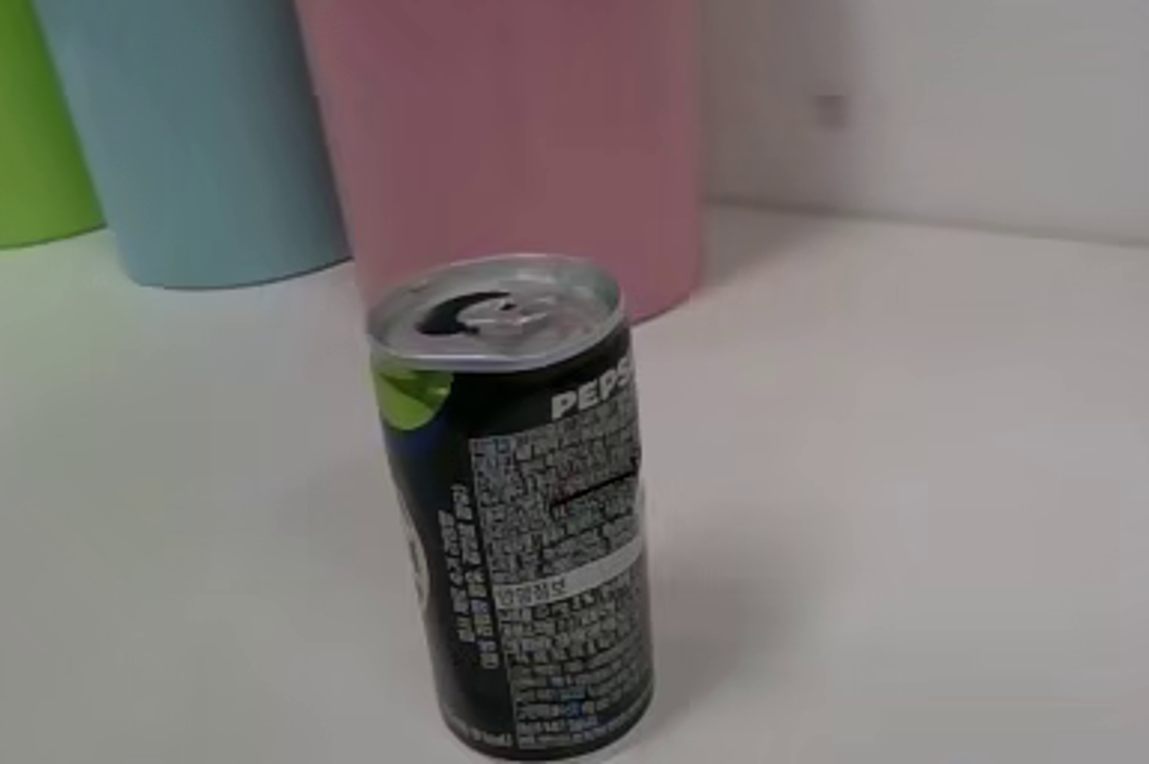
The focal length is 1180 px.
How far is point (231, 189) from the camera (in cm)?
51.9
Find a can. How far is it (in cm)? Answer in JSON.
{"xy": [511, 428], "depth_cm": 22.0}
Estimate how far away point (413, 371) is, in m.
0.220
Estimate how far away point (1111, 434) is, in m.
0.352
